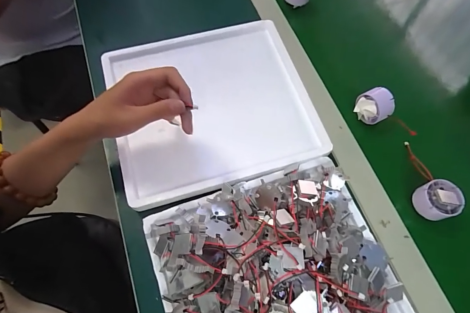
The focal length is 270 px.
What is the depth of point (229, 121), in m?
0.389
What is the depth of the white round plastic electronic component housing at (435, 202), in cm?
34.5
